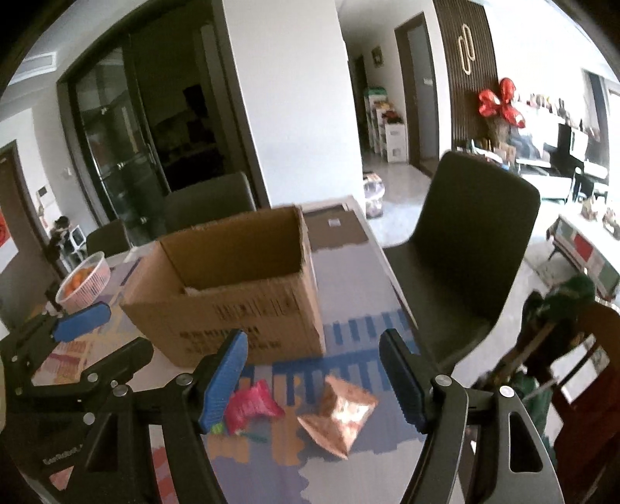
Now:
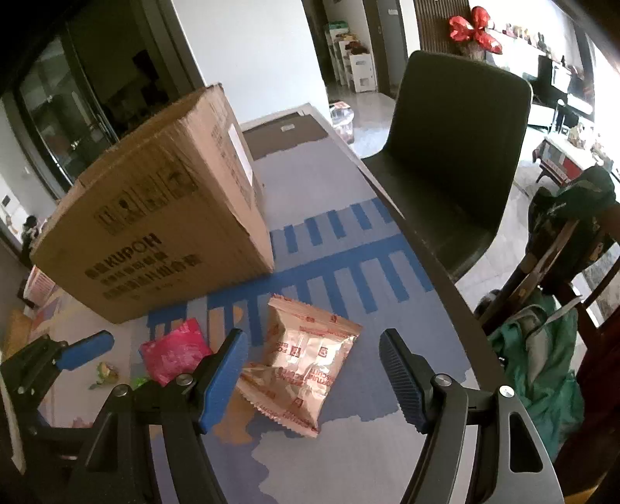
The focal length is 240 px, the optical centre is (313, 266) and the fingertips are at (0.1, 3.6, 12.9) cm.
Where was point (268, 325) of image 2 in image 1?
[325, 393]
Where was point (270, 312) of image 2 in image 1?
[326, 386]
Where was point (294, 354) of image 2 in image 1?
[341, 411]
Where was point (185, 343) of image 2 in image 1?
[260, 397]
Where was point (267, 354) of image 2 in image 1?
[325, 410]
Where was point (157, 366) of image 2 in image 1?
[236, 409]
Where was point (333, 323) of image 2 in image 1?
[363, 395]
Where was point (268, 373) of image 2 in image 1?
[327, 421]
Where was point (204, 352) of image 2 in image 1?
[272, 405]
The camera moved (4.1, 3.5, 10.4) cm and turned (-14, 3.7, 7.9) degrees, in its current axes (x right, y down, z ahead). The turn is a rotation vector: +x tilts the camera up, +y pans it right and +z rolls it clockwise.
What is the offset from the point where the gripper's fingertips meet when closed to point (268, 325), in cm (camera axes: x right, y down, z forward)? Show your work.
Match in image 1: (325, 393)
Lens distortion: too large to triangulate
Depth by eye ≈ 15.6 cm
Right of the camera = (x − centre x) × depth ÷ focal length = (268 − 313) × 15.6 ÷ 240 = -2.9 cm
Down from the camera = (y − centre y) × depth ÷ focal length = (325 − 266) × 15.6 ÷ 240 = 3.8 cm
From the fingertips = (right, down, depth) − fingertips = (-2.9, 3.8, 15.6) − (0.1, 3.6, 12.9) = (-3.0, 0.2, 2.7) cm
Would closing now pinch that exact spot? no
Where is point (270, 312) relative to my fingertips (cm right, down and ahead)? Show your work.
Match in image 1: (326, 386)
Lens distortion: too large to triangulate
Depth by eye ≈ 16.2 cm
Right of the camera = (x − centre x) × depth ÷ focal length = (270 − 313) × 16.2 ÷ 240 = -2.9 cm
Down from the camera = (y − centre y) × depth ÷ focal length = (312 − 266) × 16.2 ÷ 240 = 3.1 cm
From the fingertips = (right, down, depth) − fingertips = (-2.9, 3.1, 16.2) − (0.1, 3.6, 12.9) = (-3.0, -0.5, 3.3) cm
Would closing now pinch that exact spot? no
